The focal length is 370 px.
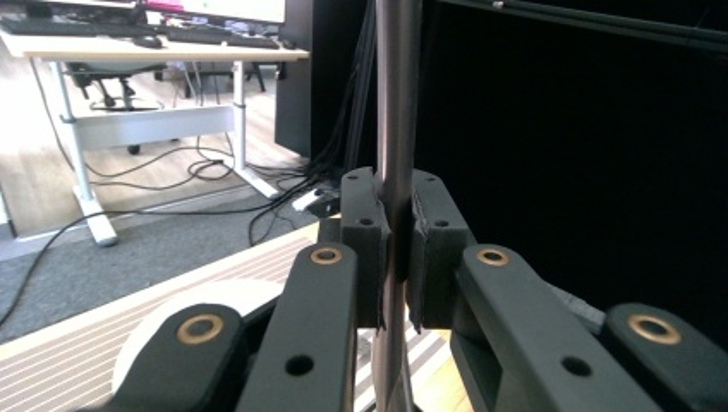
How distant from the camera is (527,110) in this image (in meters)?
0.903

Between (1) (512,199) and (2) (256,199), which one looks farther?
(2) (256,199)

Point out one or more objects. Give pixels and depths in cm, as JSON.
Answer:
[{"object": "knife", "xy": [395, 129], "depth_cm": 8.4}]

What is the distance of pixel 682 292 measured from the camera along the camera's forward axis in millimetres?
742

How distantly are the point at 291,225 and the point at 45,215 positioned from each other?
104.7 cm

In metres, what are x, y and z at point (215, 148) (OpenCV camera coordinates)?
(-0.984, -0.383, 2.463)

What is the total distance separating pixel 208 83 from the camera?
302.5 centimetres

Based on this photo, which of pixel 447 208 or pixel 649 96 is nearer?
pixel 447 208

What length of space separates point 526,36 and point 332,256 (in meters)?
0.969

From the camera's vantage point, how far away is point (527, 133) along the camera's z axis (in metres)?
0.914

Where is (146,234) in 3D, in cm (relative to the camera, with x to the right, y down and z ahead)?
(-93.7, 12.1, 159.9)

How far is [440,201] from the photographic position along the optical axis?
0.293 feet

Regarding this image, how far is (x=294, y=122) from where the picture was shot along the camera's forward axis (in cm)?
228.1

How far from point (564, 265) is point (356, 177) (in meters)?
0.965

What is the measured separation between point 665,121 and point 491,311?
0.876m

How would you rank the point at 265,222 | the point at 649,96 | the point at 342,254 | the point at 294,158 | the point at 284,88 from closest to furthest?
1. the point at 342,254
2. the point at 649,96
3. the point at 265,222
4. the point at 284,88
5. the point at 294,158

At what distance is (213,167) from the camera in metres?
2.227

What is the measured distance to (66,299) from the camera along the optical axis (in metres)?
1.238
